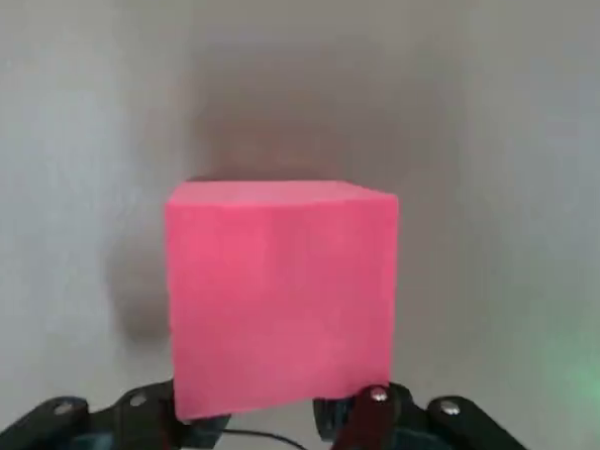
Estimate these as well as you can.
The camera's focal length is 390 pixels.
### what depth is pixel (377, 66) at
About 0.154m

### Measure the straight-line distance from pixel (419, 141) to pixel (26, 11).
About 0.148m

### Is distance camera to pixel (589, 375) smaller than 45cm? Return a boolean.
True

